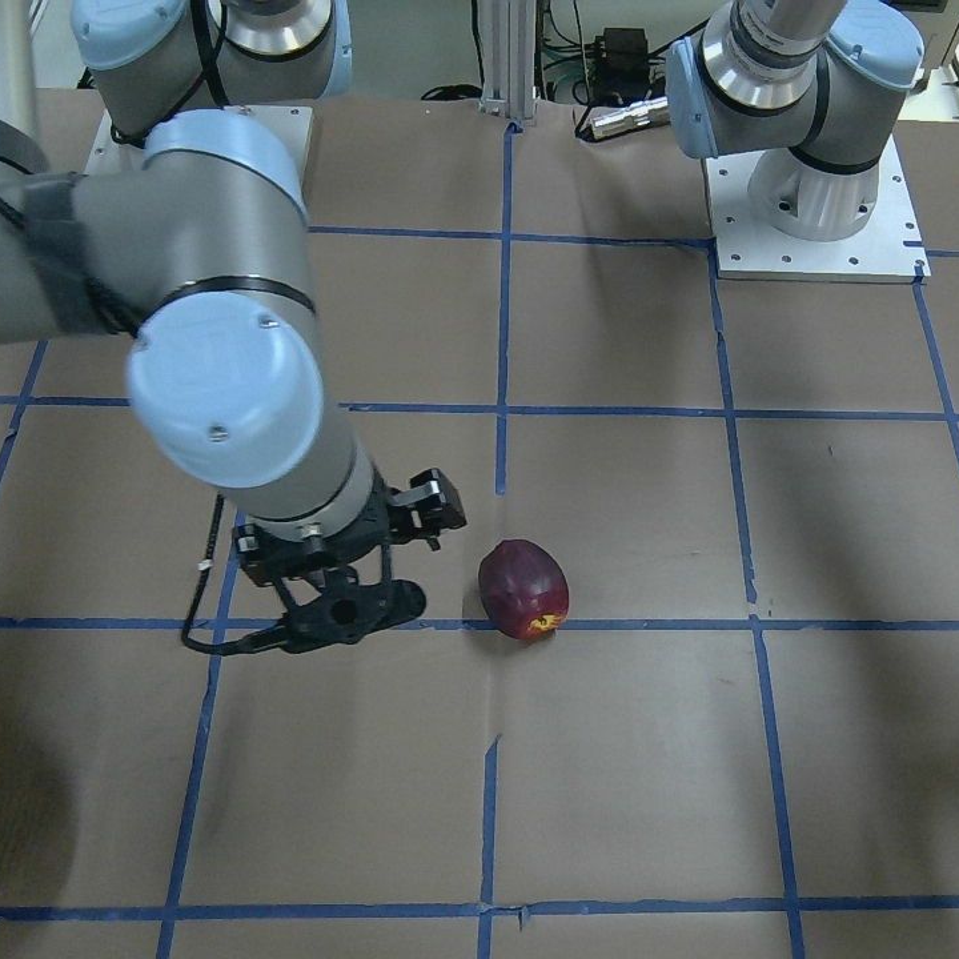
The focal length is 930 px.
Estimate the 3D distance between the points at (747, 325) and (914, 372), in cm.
19.0
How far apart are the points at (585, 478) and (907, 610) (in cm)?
33.4
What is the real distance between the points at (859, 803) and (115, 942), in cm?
60.5
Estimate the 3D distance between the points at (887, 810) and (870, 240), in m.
0.653
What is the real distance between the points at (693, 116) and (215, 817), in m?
0.782
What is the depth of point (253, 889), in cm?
73.5
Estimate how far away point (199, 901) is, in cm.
72.6
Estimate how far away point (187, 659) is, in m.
0.823
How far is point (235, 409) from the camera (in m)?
0.389
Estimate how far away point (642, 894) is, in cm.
74.4
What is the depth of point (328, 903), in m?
0.731
